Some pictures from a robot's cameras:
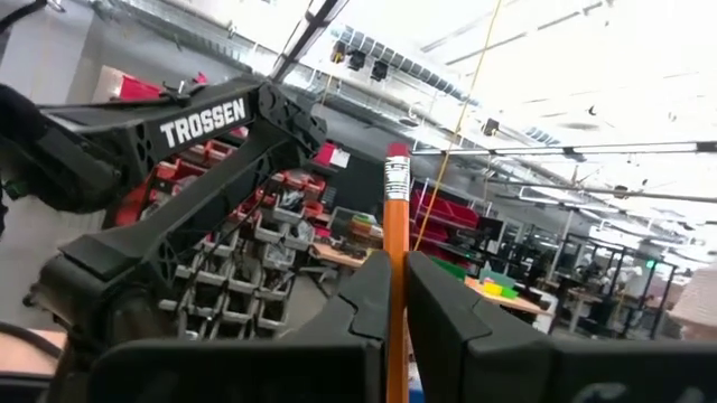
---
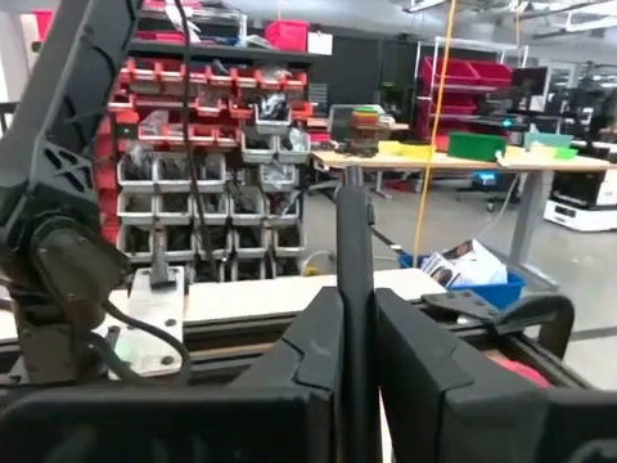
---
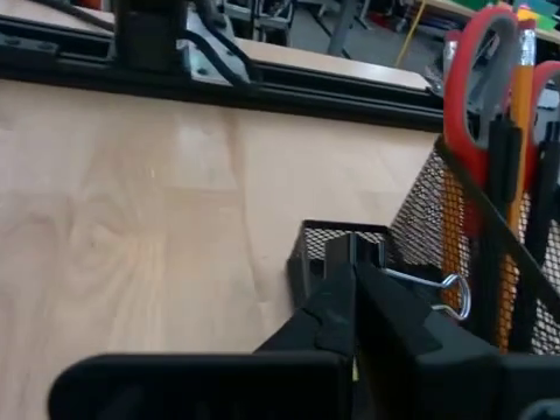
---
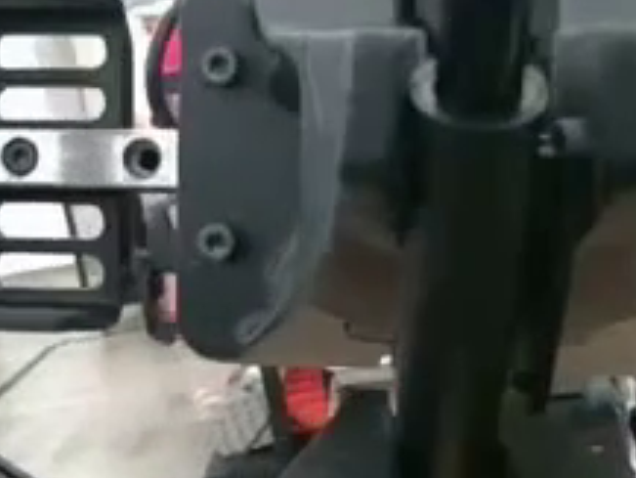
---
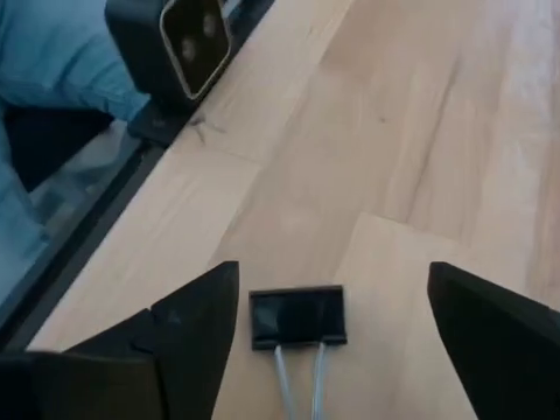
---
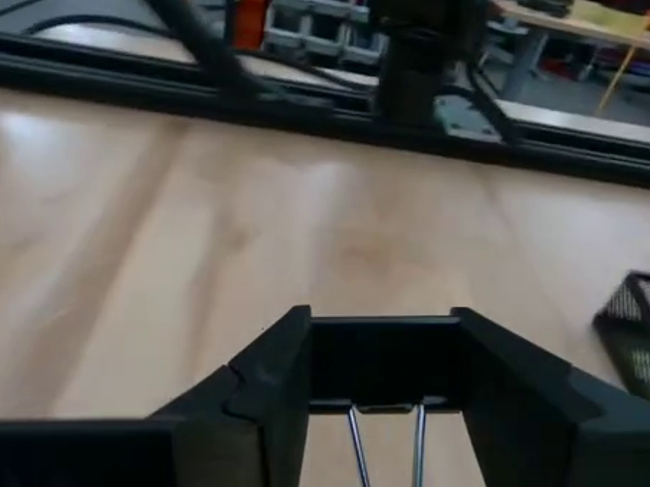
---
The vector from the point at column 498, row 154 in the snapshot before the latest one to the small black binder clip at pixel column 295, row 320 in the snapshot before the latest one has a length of 0.12 metres.
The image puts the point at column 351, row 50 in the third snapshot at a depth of 3.23 metres.
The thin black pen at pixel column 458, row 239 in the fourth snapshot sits 0.08 metres from the camera.
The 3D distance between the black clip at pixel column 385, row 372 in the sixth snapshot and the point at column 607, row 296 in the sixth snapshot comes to 0.25 metres.
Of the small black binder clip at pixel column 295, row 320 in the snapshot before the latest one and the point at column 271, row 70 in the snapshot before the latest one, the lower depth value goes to the small black binder clip at pixel column 295, row 320 in the snapshot before the latest one.
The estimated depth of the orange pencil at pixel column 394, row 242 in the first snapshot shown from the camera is 0.10 metres.
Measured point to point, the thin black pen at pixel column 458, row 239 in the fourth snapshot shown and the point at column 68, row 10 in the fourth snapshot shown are 0.11 metres apart.
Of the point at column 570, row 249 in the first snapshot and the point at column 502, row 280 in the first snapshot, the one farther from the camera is the point at column 570, row 249 in the first snapshot.
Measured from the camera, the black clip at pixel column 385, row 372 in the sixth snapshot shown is 0.10 metres away.
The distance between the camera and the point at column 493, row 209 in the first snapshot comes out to 5.08 metres.
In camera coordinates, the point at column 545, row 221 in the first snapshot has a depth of 4.98 metres.
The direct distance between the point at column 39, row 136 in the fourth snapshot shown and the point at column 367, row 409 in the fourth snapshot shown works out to 0.09 metres.
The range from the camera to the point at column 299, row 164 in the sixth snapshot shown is 0.35 metres.
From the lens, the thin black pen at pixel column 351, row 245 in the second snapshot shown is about 0.11 metres away.
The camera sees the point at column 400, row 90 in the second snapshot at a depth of 4.44 metres.
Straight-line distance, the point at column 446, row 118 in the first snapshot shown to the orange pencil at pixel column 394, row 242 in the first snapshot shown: 4.93 metres.
